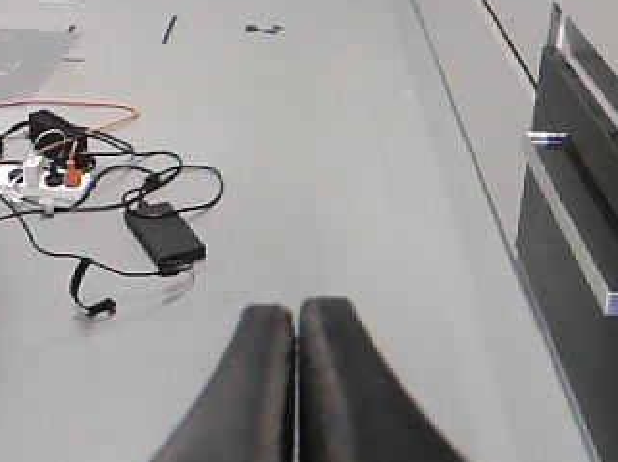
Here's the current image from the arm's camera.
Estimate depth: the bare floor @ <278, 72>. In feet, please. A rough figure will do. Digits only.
9

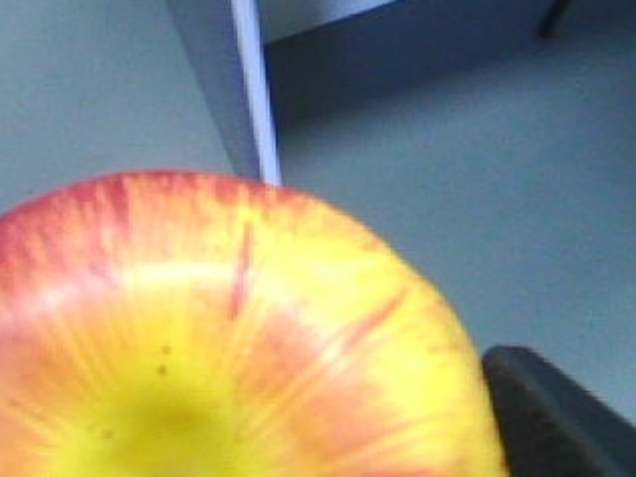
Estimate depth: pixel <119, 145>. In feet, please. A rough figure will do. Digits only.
5

